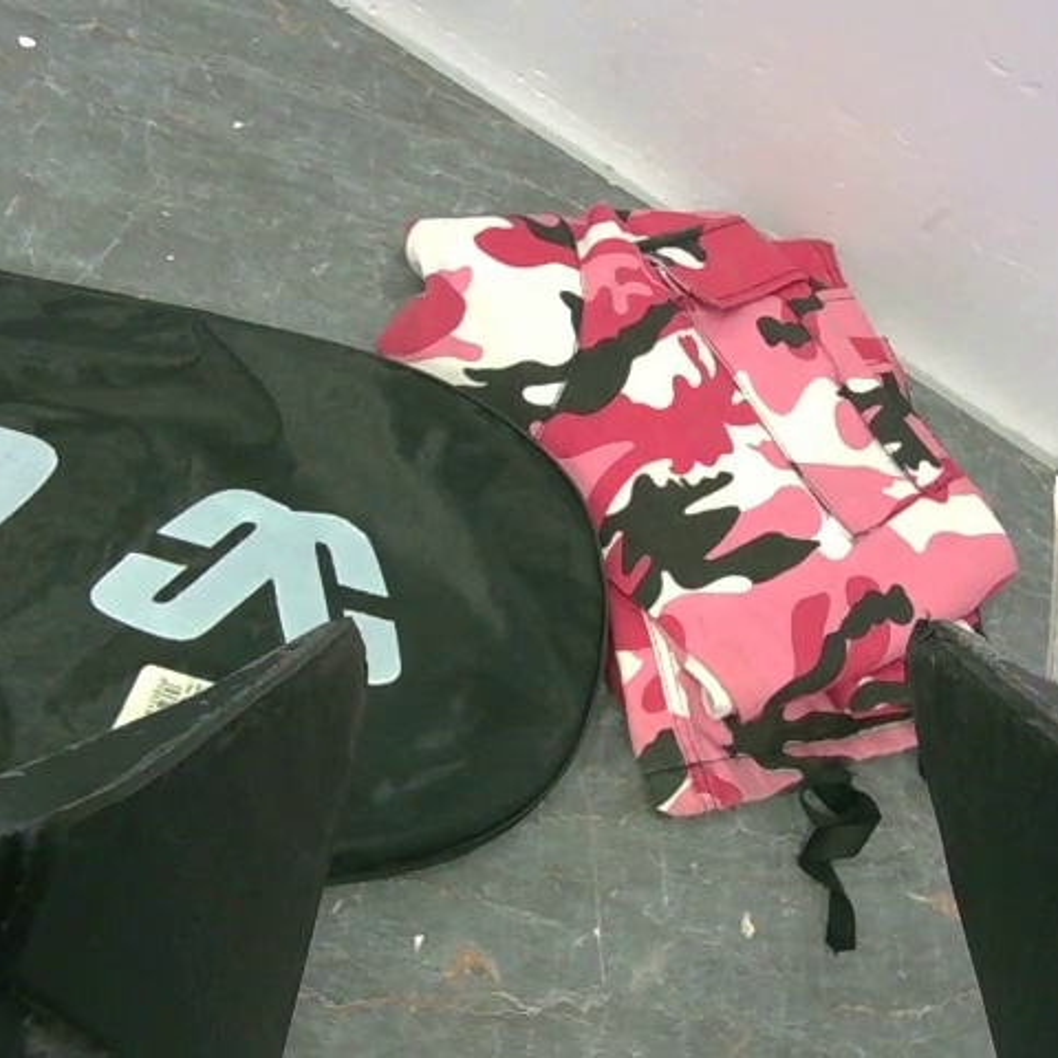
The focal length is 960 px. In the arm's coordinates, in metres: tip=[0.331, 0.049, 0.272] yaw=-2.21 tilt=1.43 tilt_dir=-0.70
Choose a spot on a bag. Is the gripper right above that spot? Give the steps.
Bag: pixel (69, 490)
Where the gripper would land: (359, 884)
Gap right in the image ~ -0.126 m
Gap up in the image ~ 0.128 m
Image right, in the arm's axes = (cos(yaw), sin(yaw)) = (cos(-2.21), sin(-2.21)) = (-0.597, -0.803)
Image up, in the arm's axes = (-sin(yaw), cos(yaw)) = (0.803, -0.597)
Move = gap right * image right + gap up * image up = -0.126 * (-0.597, -0.803) + 0.128 * (0.803, -0.597) = (0.178, 0.025) m
Target = tip + move = (0.331, 0.049) + (0.178, 0.025) = (0.509, 0.074) m
Length of the move = sqrt(0.178**2 + 0.025**2) = 0.180 m
Lined up (within 0.02 m)? 0.180 >= 0.02, so no
